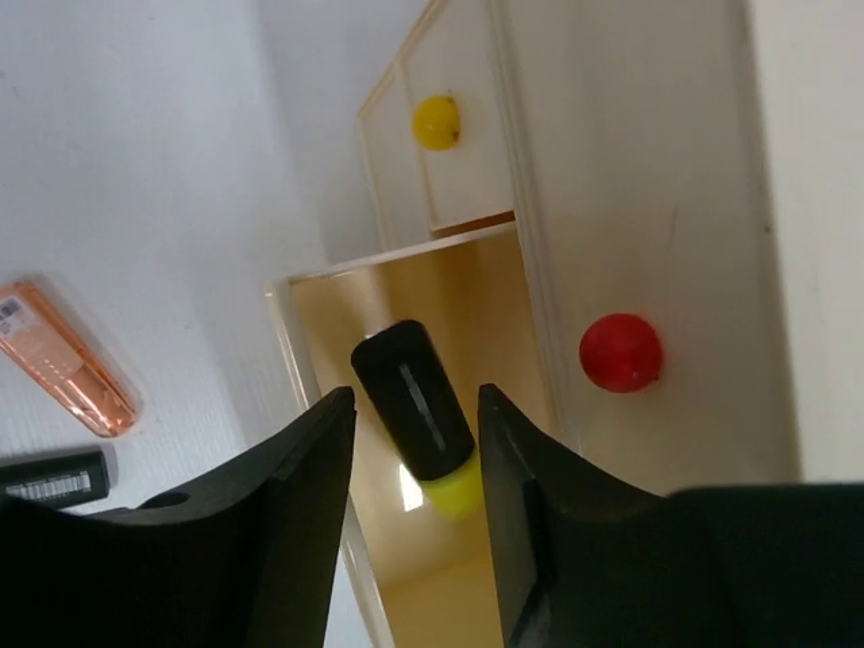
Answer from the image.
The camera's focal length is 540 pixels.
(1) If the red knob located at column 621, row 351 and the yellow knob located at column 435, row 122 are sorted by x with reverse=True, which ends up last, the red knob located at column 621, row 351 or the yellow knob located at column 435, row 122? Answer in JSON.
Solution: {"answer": "the yellow knob"}
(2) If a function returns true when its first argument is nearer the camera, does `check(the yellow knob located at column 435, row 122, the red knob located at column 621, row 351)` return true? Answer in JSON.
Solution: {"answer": "no"}
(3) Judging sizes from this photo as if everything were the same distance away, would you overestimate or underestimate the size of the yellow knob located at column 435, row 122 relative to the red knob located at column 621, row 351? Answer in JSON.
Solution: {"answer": "underestimate"}
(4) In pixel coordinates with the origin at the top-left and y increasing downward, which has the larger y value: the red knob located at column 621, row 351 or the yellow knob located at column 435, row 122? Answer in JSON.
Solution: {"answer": "the red knob"}
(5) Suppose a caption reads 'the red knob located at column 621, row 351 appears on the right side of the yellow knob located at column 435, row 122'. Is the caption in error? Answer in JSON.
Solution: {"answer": "no"}
